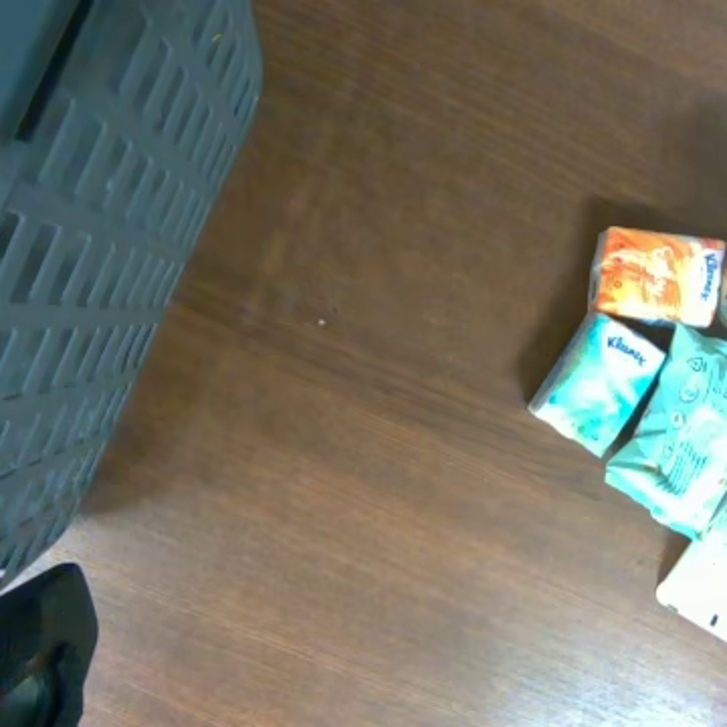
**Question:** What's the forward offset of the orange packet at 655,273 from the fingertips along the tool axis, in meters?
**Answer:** 0.307 meters forward.

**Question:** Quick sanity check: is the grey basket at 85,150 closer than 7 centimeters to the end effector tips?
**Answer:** no

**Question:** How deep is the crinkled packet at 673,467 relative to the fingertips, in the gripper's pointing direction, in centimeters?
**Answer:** 24.7 centimeters.

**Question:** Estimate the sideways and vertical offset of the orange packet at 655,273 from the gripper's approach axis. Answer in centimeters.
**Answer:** To center the orange packet at 655,273 on the tool axis, the gripper moves 14.0 centimeters right and 5.2 centimeters down.

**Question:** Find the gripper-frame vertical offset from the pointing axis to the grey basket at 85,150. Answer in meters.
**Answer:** The TCP, moving up or down in the gripper's frame to center on the grey basket at 85,150, needs to go 0.042 meters up.

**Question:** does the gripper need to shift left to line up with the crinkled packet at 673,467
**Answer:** no

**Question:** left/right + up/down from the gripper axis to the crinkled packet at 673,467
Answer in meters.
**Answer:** The alignment correction needed for the crinkled packet at 673,467 in the gripper frame is 0.147 meters right and 0.150 meters down.

